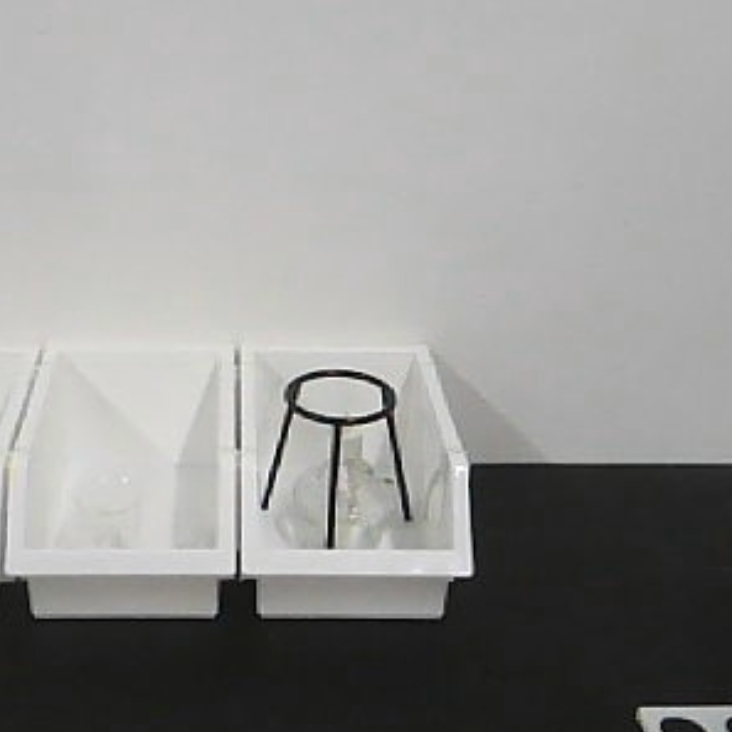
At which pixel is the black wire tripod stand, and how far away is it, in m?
(385, 407), 0.987 m
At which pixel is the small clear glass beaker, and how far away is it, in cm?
(112, 491), 98.2 cm
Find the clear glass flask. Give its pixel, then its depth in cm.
(368, 516), 92.0 cm
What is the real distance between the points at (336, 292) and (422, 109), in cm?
15.8
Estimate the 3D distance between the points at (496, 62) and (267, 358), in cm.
28.8
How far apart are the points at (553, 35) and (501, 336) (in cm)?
23.7
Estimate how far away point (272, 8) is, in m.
0.881
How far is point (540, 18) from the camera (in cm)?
88.8
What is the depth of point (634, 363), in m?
1.001
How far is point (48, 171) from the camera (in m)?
0.928
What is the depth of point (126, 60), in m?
0.897
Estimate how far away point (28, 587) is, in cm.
83.2
